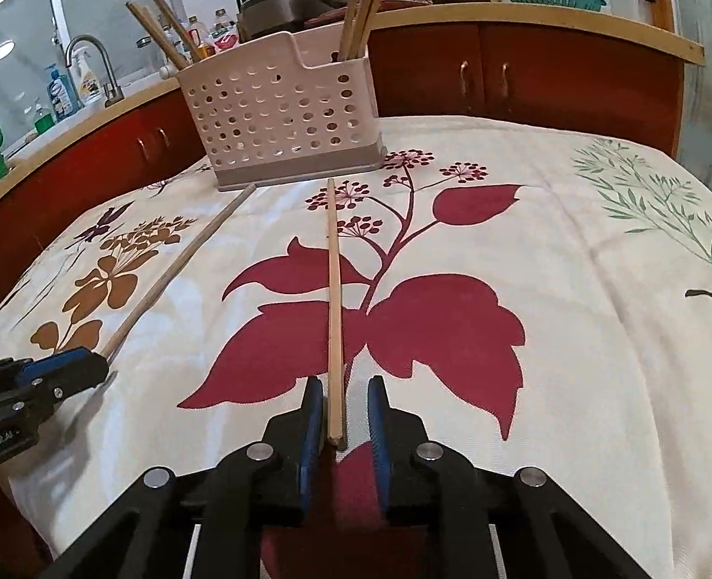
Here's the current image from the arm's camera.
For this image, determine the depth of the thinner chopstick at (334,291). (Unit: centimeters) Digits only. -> 17.8
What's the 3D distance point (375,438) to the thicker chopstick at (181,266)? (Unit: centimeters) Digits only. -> 21.1
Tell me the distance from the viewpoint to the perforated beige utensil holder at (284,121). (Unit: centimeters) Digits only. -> 27.6
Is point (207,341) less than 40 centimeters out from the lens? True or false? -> True.
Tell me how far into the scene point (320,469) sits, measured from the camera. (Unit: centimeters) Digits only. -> 10.8
